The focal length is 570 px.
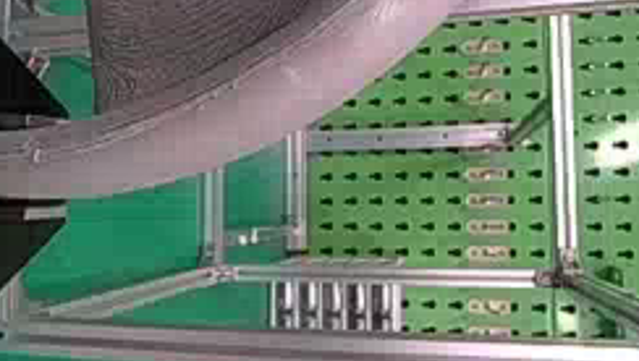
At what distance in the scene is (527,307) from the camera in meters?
1.078

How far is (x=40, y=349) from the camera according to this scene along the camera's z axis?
33.6 centimetres

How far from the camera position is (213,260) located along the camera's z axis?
28.15 inches

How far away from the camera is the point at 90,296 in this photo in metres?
0.474

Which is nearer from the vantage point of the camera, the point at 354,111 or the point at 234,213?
the point at 234,213

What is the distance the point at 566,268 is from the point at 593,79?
589 mm

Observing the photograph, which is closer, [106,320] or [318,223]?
[106,320]

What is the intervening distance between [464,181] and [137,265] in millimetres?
727

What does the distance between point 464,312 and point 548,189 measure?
282 millimetres

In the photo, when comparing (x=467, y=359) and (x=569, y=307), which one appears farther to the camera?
(x=569, y=307)

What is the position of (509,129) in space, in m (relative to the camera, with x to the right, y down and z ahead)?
(0.355, -0.097, 1.077)

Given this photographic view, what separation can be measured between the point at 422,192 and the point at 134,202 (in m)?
0.690

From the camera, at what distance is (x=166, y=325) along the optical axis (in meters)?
0.328

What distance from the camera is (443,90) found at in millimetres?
1129

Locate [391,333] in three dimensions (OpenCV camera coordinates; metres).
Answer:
(0.038, 0.082, 0.306)

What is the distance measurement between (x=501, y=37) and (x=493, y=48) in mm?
25

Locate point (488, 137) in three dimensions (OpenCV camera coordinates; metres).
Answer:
(0.315, -0.082, 1.075)

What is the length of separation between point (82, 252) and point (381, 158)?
2.492 feet

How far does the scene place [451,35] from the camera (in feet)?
3.716

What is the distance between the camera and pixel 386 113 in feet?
3.763

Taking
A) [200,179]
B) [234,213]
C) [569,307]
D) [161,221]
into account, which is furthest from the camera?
[569,307]

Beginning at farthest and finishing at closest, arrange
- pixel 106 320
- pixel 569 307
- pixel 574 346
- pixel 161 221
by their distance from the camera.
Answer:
pixel 569 307
pixel 161 221
pixel 106 320
pixel 574 346

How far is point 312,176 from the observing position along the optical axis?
1.168 m
